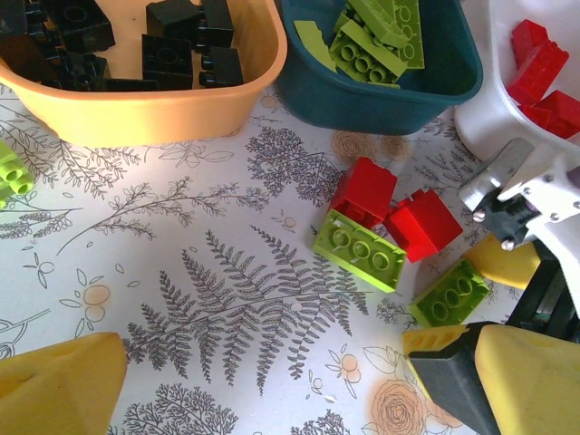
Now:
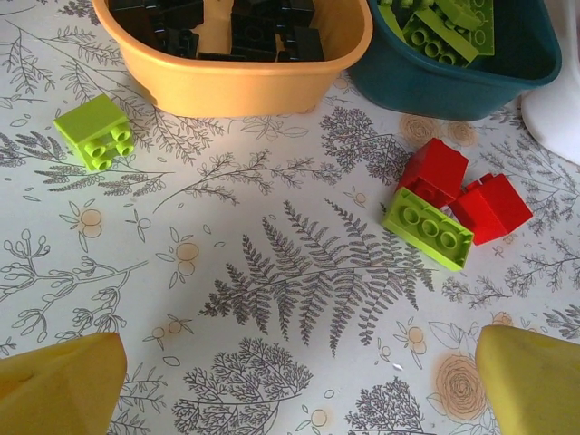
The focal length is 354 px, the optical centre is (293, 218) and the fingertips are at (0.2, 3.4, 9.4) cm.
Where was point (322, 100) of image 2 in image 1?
[248, 120]
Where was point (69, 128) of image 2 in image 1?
out of view
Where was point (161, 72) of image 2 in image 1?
[58, 107]
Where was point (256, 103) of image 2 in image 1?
[173, 130]
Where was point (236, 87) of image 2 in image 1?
[148, 117]
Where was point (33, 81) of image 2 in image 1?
out of view
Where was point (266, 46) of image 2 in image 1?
[182, 69]
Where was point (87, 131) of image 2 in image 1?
out of view
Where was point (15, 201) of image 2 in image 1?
out of view
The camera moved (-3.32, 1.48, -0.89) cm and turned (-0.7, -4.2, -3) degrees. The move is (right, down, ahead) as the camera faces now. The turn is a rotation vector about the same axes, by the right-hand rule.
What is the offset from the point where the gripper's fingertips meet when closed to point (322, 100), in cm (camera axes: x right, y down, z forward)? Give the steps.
Same point in image 1: (248, 120)
Lens distortion: small
Without the rotation = (248, 120) rotated by (0.7, 4.2, 3) degrees = (279, 114)
Parallax in x = 279 - 322 = -43 px
Pixels from centre = 279 - 293 = -14 px
Depth = (focal length * move right - pixels from centre * move ahead) / parallax = (354 * (-3.32) - (-14) * (-0.89)) / (-43) = (-1175.28 - 12.46) / (-43) = -1187.74 / (-43) = 27.6 cm
Right of the camera = (x - centre x) * depth / focal length = (322 - 293) * 27.6 / 354 = 2.3 cm
Down from the camera = (y - centre y) * depth / focal length = (100 - 218) * 27.6 / 354 = -9.2 cm
From the fingertips = (right, down, depth) - fingertips = (2.3, -9.2, 27.6) - (0.2, 3.4, 9.4) = (2.1, -12.6, 18.2) cm
Between the fingers? no
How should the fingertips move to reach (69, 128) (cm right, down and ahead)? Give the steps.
Same point in image 1: out of view, so can't triangulate
Depth by eye ~ 18.5 cm
Right of the camera = (x - centre x) * depth / focal length = (69 - 293) * 18.5 / 354 = -11.7 cm
Down from the camera = (y - centre y) * depth / focal length = (128 - 218) * 18.5 / 354 = -4.7 cm
From the fingertips = (right, down, depth) - fingertips = (-11.7, -4.7, 18.5) - (0.2, 3.4, 9.4) = (-11.9, -8.1, 9.1) cm
Between the fingers? no
